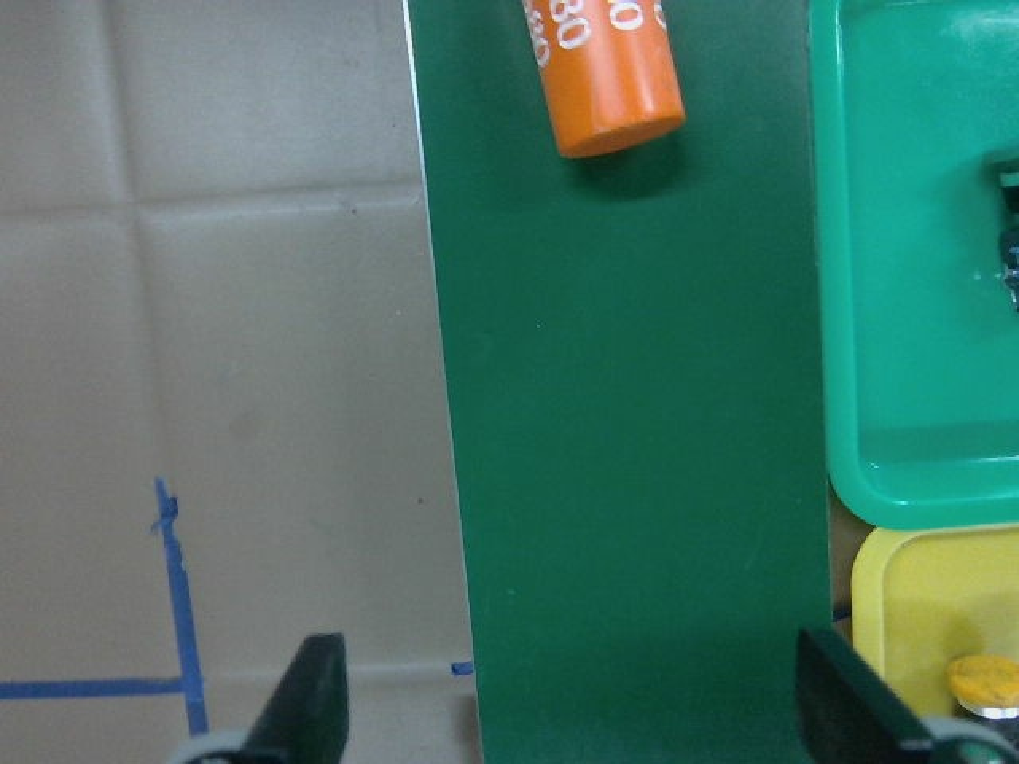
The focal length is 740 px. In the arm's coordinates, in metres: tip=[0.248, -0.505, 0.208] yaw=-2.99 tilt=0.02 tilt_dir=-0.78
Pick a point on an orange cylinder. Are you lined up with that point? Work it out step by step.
Orange cylinder: at (602, 54)
Where the gripper would land: (548, 502)
Offset right in the image: about 0.017 m
Offset up in the image: about 0.160 m
Image right, in the arm's axes = (cos(yaw), sin(yaw)) = (cos(-2.99), sin(-2.99)) = (-0.989, -0.151)
Image up, in the arm's axes = (-sin(yaw), cos(yaw)) = (0.151, -0.989)
Move = offset right * image right + offset up * image up = 0.017 * (-0.989, -0.151) + 0.160 * (0.151, -0.989) = (0.007, -0.161) m
New position = tip + move = (0.248, -0.505) + (0.007, -0.161) = (0.255, -0.666) m
Distance to move = sqrt(0.007^2 + (-0.161)^2) = 0.161 m
Lined up (within 0.02 m)? 0.161 >= 0.02, so no
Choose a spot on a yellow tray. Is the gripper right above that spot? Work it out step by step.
Yellow tray: at (935, 592)
Where the gripper would land: (548, 502)
Offset right in the image: about 0.195 m
Offset up in the image: about -0.065 m
Image right, in the arm's axes = (cos(yaw), sin(yaw)) = (cos(-2.99), sin(-2.99)) = (-0.989, -0.151)
Image up, in the arm's axes = (-sin(yaw), cos(yaw)) = (0.151, -0.989)
Move = offset right * image right + offset up * image up = 0.195 * (-0.989, -0.151) + (-0.065) * (0.151, -0.989) = (-0.203, 0.035) m
New position = tip + move = (0.248, -0.505) + (-0.203, 0.035) = (0.045, -0.470) m
Distance to move = sqrt((-0.203)^2 + 0.035^2) = 0.206 m
Lined up (within 0.02 m)? 0.206 >= 0.02, so no
